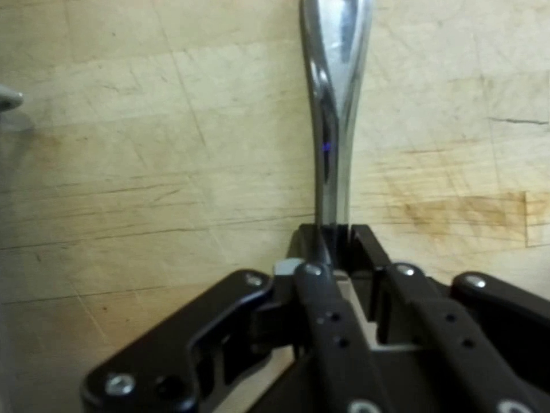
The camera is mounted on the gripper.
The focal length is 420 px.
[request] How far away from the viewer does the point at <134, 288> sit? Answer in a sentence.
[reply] I'd say 175 mm.
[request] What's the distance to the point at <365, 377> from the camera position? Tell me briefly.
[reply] 77 mm or so.
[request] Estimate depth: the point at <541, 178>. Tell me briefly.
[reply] Around 175 mm.
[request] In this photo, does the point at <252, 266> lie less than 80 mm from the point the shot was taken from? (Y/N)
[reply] N.
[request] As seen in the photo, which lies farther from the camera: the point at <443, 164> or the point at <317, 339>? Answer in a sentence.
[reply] The more distant is the point at <443, 164>.
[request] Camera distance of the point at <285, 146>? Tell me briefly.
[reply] Somewhere near 170 mm.
